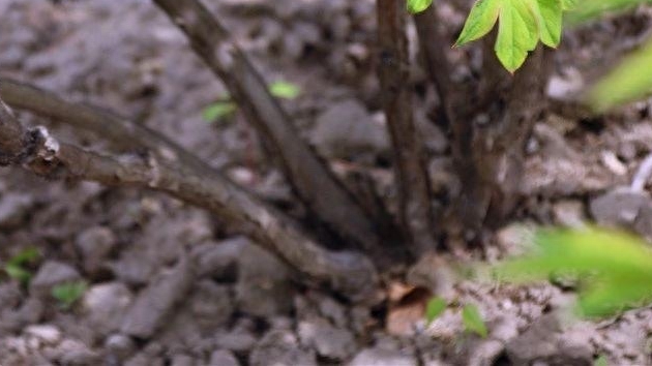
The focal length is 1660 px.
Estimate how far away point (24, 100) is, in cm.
80.8
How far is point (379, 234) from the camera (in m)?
0.93
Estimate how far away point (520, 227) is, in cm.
89.4
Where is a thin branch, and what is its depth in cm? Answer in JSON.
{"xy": [119, 172], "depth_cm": 76.1}
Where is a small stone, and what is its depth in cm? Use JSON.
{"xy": [158, 300], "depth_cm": 90.7}
